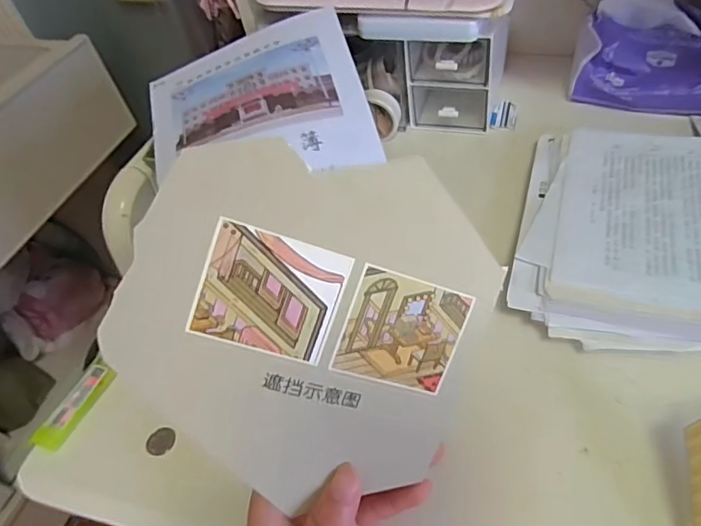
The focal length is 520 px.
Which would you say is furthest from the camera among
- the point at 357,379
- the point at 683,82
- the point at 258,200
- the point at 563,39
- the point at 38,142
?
the point at 38,142

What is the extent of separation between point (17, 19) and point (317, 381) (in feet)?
2.83

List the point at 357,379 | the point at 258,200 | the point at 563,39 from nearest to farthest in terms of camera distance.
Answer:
the point at 258,200 < the point at 357,379 < the point at 563,39

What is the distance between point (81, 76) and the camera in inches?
29.77

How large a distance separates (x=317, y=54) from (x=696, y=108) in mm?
355

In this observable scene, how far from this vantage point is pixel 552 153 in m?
0.45

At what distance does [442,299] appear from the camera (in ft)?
0.73

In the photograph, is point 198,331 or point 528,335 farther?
point 528,335

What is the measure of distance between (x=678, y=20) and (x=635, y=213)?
22.7 centimetres

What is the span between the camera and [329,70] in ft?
1.37

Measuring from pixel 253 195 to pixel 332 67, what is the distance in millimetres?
249

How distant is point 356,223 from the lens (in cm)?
21.1

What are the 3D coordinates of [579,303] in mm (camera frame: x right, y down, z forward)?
(156, 27, 337)

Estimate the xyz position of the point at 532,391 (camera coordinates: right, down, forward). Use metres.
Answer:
(0.120, 0.085, 0.327)

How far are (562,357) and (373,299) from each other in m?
0.19

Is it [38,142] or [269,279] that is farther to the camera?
[38,142]

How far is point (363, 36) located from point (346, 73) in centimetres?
7.3

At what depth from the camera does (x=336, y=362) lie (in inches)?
8.81

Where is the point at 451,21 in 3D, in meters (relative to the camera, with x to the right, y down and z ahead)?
(0.085, -0.200, 0.427)

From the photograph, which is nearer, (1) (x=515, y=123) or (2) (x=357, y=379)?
(2) (x=357, y=379)

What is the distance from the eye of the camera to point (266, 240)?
0.21m

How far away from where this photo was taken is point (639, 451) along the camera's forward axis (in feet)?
0.94

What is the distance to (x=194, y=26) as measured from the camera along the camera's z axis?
21.24 inches
